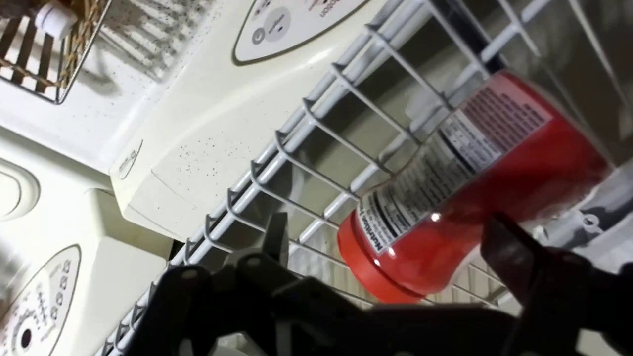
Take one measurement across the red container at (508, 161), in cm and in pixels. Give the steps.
Real size ≈ 12.0 cm
Edge pixels: (366, 288), (562, 114)
Apparent size = sqrt((562 - 366)^2 + (288 - 114)^2) = 262 px
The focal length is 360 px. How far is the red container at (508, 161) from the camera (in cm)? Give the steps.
Distance from the camera = focal length * real size / apparent size = 360 * 12.0 / 262 = 16.5 cm
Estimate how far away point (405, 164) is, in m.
0.20
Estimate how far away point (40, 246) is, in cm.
56.0
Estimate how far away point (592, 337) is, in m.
0.32
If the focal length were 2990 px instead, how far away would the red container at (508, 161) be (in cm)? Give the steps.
Distance from the camera = focal length * real size / apparent size = 2990 * 12.0 / 262 = 136.9 cm
